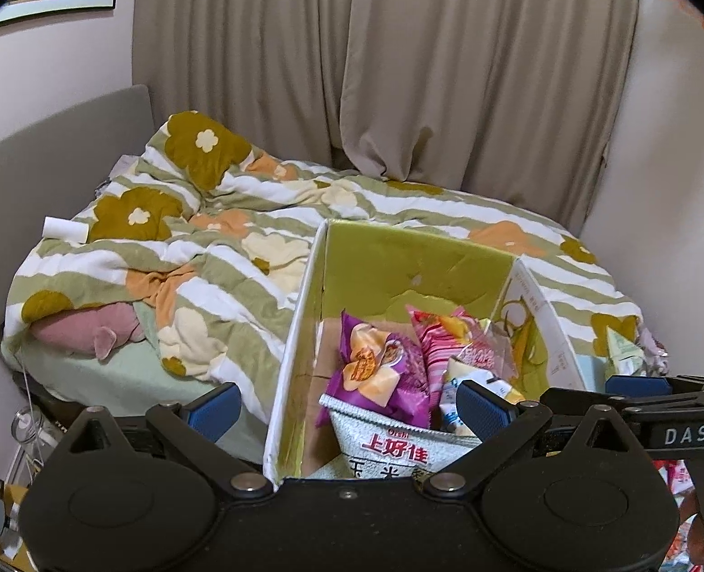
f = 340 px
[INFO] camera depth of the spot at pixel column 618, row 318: 0.785 metres
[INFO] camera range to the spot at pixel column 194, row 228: 0.794 metres
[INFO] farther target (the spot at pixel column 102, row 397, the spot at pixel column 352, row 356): The spot at pixel column 102, row 397
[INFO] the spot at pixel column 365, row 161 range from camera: 1.205 metres
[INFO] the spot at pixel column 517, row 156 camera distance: 1.265 metres
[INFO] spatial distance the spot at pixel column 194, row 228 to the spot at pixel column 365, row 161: 0.691 metres
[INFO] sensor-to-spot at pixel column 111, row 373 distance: 0.530 metres
